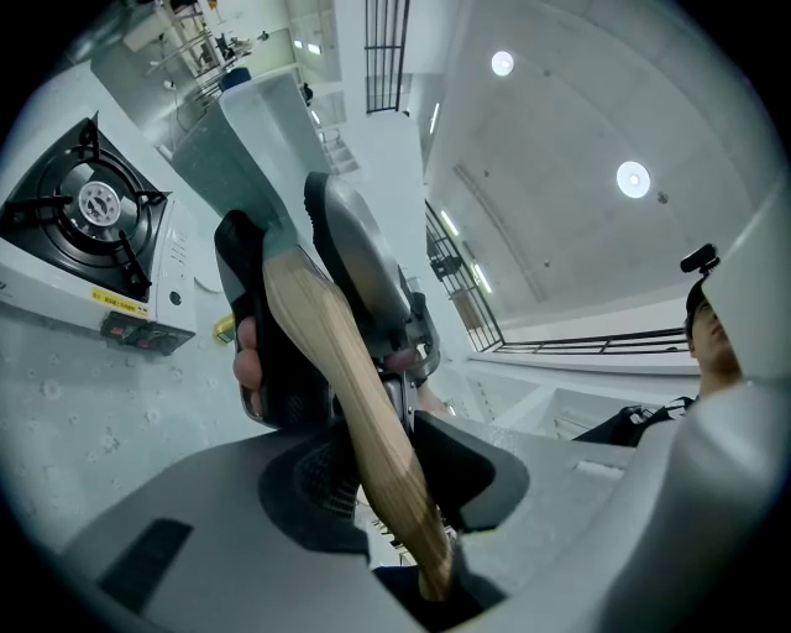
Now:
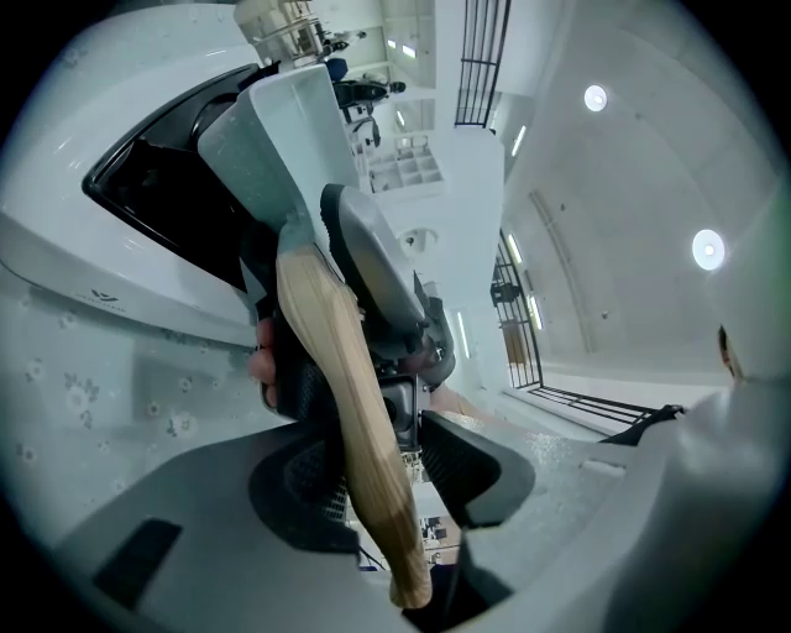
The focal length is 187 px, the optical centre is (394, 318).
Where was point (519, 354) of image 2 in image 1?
[474, 319]
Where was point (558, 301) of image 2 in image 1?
[500, 262]
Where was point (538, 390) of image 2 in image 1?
[501, 347]
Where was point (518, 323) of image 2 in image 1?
[466, 291]
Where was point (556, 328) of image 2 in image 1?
[505, 287]
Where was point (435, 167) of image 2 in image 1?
[351, 157]
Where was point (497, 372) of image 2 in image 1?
[458, 342]
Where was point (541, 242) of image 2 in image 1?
[473, 212]
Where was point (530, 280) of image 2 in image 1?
[470, 249]
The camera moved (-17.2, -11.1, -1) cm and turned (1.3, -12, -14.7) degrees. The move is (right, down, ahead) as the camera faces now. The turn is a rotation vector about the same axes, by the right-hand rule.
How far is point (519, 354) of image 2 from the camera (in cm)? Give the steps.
Match in image 1: (474, 319)
Lens distortion: too large to triangulate
Depth by eye ≈ 391.4 cm
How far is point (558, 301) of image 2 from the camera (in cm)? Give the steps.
Match in image 1: (500, 262)
Lens distortion: too large to triangulate
Depth by eye ≈ 493.3 cm
